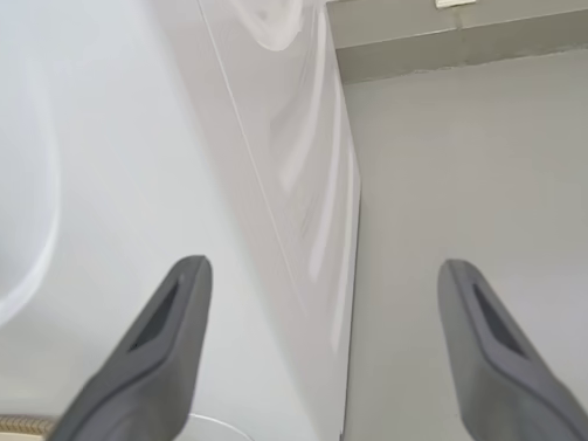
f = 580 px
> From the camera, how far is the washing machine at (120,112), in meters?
0.268 metres
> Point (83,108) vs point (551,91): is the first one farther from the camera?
no
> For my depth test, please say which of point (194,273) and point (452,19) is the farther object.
point (452,19)
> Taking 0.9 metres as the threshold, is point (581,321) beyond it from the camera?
no
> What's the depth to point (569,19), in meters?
0.924 metres
